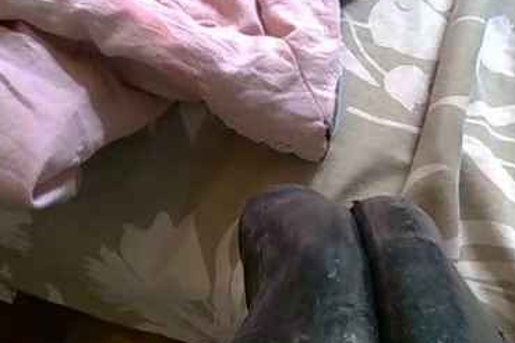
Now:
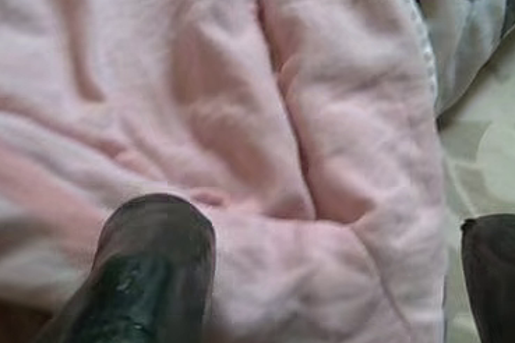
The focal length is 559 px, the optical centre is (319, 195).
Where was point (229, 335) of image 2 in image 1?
[221, 77]
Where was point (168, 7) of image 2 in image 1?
out of view
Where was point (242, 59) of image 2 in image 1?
out of view
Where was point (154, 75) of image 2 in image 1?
out of view
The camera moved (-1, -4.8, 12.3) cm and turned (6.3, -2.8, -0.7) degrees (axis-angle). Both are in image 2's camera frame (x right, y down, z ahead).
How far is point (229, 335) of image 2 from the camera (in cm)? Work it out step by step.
In image 1: (221, 77)
Lens distortion: small
Corrected for the turn = (221, 77) rotated by (-6.3, 2.8, 0.7) degrees = (251, 140)
Parallax in y = 140 − 335 = -195 px
Pixels from centre = 140 − 195 = -55 px
Depth = (focal length × move down − pixels from centre × move ahead) ÷ parallax = (559 × (-4.8) − (-55) × 12.3) ÷ (-195) = (-2683.2 − (-676.5)) ÷ (-195) = -2006.7 ÷ (-195) = 10.3 cm
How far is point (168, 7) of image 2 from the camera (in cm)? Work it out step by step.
In image 1: out of view, so can't triangulate
Estimated depth ≈ 15.3 cm
